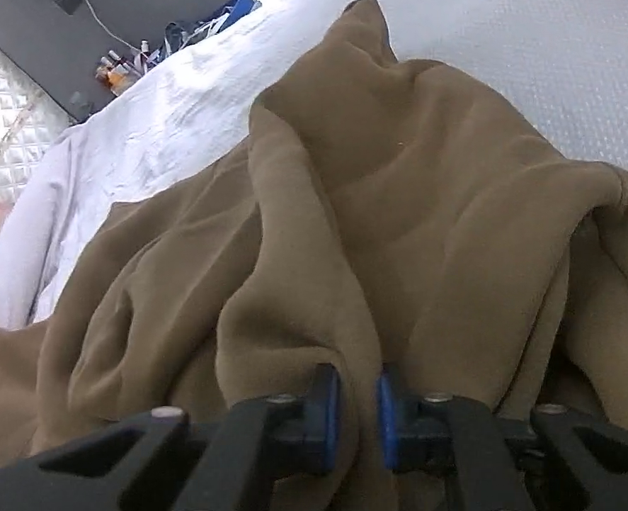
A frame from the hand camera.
Camera distance of the spot at x=46, y=186? Answer in centimeters. Leave out the unit.
84.0
Judging by depth only, is the spot at x=510, y=493 nearer to the viewer than the spot at x=69, y=35?
yes
So how far away from us is the spot at x=524, y=17 in this picture? Answer in centimeters. Leave out the unit.
36.9
